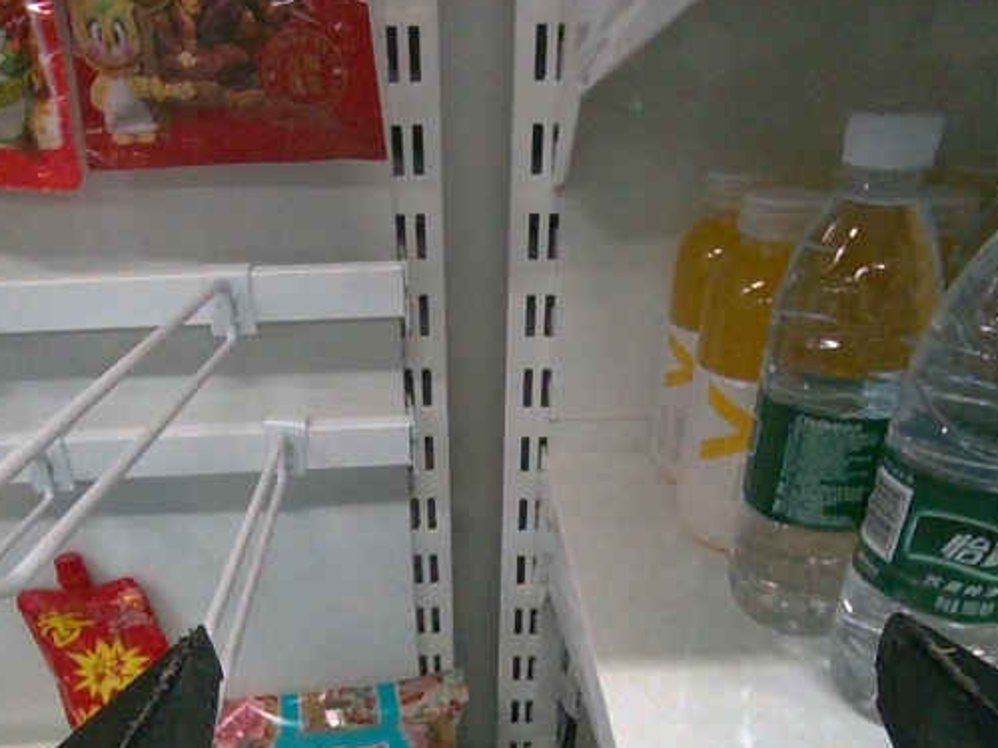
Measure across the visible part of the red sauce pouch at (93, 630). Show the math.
True span ≈ 8.6 cm
Opposite edges: (43, 652), (150, 605)
Span in the image = √((150 − 43)² + (652 − 605)²) = 117 px
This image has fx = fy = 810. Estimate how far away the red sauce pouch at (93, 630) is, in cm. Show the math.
Distance from the camera = focal length × true span / span in the image = 810 × 8.6 / 117 = 59.5 cm
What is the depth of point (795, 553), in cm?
36.3
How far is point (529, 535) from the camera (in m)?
0.589
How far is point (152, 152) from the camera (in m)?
0.403
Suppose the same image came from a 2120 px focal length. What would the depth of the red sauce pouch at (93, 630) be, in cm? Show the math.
Distance from the camera = focal length × true span / span in the image = 2120 × 8.6 / 117 = 155.8 cm
